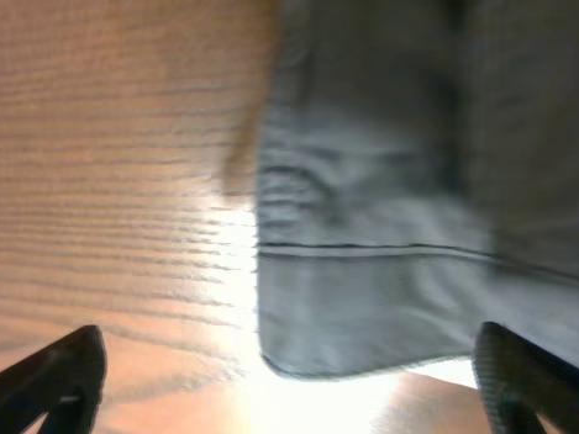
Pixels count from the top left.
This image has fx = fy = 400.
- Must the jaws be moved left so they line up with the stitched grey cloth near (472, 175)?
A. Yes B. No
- B
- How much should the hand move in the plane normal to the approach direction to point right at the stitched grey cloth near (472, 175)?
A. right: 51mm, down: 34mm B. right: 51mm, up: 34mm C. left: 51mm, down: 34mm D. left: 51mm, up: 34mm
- B
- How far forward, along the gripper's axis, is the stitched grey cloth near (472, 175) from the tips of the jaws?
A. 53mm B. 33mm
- B
